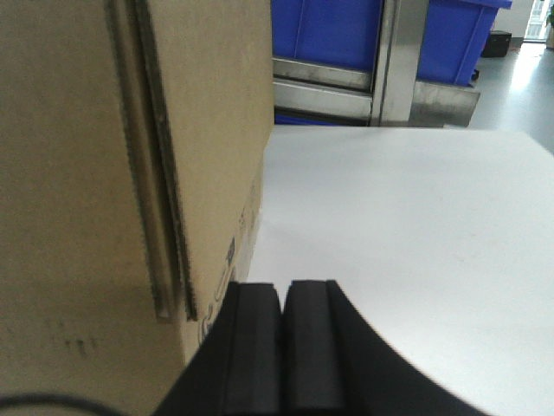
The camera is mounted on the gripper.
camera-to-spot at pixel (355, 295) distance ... 37 cm
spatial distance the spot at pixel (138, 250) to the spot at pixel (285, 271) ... 26 cm
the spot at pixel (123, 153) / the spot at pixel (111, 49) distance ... 3 cm
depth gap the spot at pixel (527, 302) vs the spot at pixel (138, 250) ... 21 cm
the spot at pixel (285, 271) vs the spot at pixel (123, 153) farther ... the spot at pixel (285, 271)
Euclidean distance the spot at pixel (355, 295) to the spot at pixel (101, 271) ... 26 cm
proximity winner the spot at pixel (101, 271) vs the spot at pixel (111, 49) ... the spot at pixel (111, 49)
